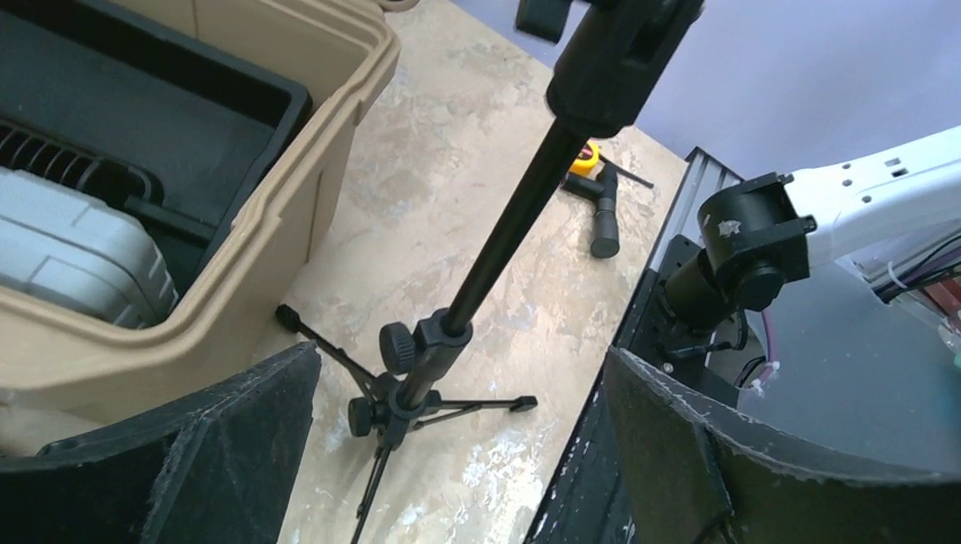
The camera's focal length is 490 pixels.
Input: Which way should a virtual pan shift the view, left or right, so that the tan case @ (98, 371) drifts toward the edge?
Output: right
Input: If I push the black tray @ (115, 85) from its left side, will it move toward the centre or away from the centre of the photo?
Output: toward the centre
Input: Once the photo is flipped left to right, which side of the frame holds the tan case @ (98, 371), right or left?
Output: right
